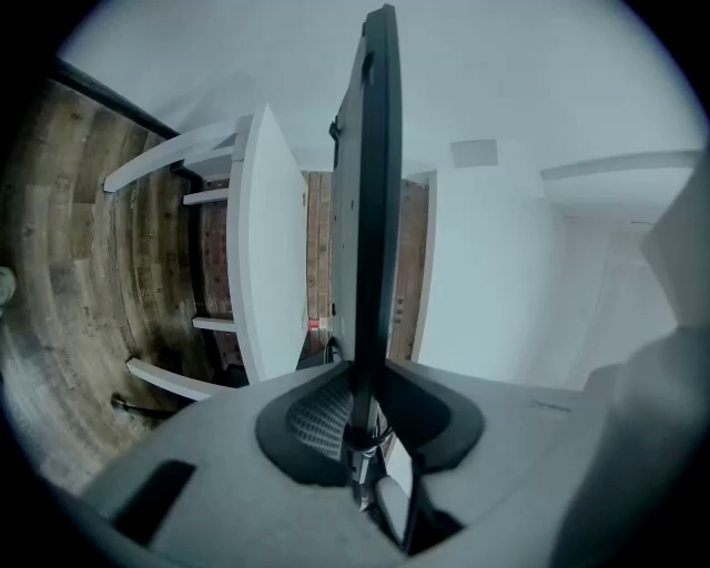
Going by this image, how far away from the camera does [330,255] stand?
0.964 m

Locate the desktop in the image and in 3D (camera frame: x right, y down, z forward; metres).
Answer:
(272, 245), at (-0.240, -0.106, 0.433)

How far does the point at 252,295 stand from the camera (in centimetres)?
32.5

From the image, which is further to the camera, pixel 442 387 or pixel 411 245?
pixel 411 245

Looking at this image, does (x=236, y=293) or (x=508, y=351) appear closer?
(x=236, y=293)

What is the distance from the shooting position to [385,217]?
73mm

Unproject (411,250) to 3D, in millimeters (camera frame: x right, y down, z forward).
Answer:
(336, -212, 1028)

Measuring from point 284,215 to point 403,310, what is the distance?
0.909 meters

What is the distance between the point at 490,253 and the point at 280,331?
119.9 cm

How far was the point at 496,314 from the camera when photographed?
0.989 m

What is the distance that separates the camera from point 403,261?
103.6 centimetres

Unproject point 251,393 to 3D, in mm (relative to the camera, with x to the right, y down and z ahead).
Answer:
(-51, 53, 64)

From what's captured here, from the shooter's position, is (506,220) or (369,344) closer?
(369,344)

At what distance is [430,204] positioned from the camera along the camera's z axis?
0.890 meters

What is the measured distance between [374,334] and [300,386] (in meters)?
0.047

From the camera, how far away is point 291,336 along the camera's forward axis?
0.633m

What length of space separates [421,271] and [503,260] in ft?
1.869

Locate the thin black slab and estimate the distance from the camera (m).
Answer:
[375,199], 0.071 m

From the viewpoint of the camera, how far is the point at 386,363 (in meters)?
0.096
